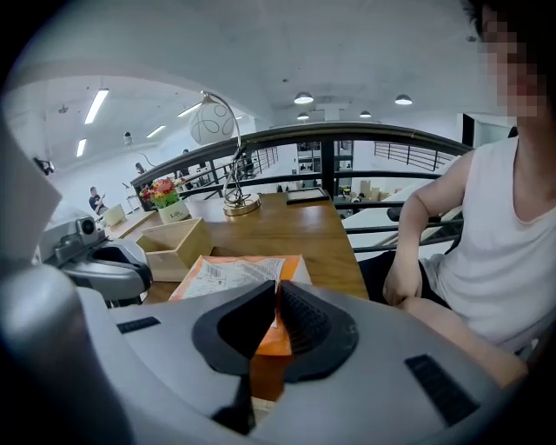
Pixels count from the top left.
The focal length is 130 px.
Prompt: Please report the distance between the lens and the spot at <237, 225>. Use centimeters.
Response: 38.2 cm.

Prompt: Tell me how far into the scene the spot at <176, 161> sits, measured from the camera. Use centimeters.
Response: 63.1 cm.

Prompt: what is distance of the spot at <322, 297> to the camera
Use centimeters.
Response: 7.9 cm.

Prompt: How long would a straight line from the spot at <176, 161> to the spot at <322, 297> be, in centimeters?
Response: 93.3 cm.

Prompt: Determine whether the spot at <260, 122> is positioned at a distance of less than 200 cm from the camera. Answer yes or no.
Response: No.

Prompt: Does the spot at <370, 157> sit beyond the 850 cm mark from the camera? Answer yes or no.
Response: No.

